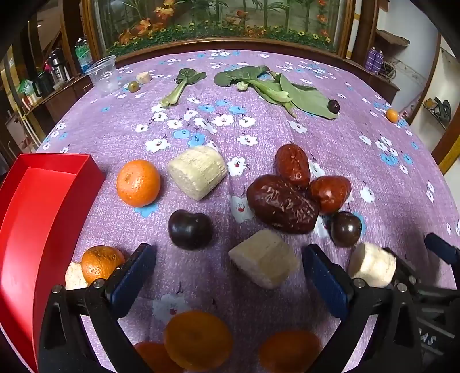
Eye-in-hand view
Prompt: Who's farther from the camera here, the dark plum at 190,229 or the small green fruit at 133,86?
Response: The small green fruit

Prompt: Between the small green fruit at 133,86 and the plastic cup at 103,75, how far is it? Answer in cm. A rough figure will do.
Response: ~10cm

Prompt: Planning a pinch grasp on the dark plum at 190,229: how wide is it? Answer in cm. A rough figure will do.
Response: ~3cm

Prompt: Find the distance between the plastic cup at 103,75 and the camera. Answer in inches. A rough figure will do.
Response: ~10in

